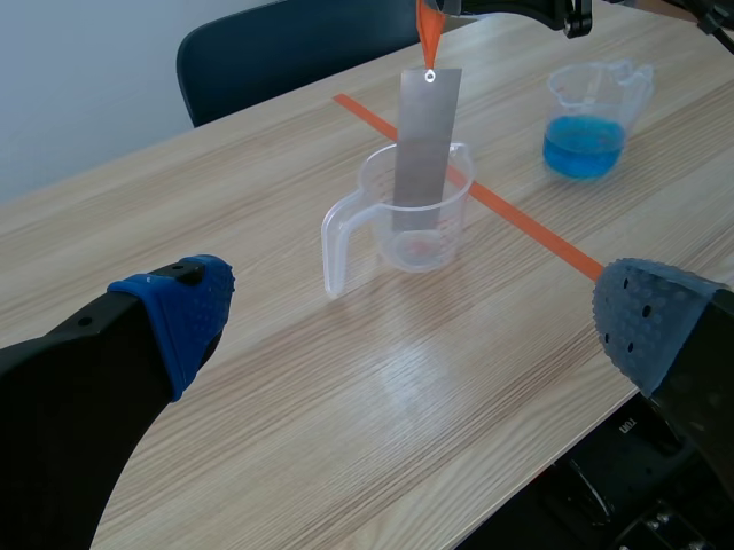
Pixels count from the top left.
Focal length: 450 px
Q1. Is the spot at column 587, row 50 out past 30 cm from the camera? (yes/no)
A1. Yes

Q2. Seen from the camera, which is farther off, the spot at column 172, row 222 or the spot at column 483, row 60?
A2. spot at column 483, row 60

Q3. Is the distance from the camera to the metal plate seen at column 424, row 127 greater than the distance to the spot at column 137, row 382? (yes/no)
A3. Yes

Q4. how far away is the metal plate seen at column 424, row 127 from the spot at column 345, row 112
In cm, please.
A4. 31.6

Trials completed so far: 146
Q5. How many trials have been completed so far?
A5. A total of 146 trials have been completed so far.

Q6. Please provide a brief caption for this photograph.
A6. Robot workspace with two clear measuring cups

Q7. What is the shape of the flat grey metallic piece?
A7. The flat grey metallic piece is rectangular.

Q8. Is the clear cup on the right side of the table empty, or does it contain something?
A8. The cup on the right is partly filled with a blue liquid.

